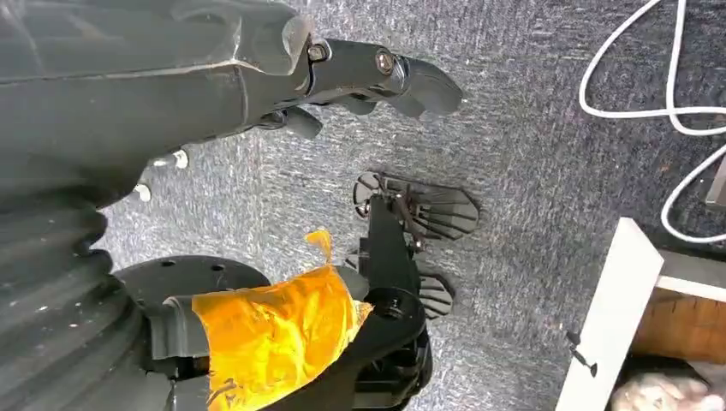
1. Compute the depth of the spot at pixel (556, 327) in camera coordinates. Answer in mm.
approximately 663 millimetres
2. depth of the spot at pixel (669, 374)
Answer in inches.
approximately 21.9 inches
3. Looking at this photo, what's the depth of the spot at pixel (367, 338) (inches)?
approximately 10.8 inches
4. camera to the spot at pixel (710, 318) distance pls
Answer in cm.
approximately 53.7 centimetres
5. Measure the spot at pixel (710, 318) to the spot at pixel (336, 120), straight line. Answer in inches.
approximately 27.2 inches
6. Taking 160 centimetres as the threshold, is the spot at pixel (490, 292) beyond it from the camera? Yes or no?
no
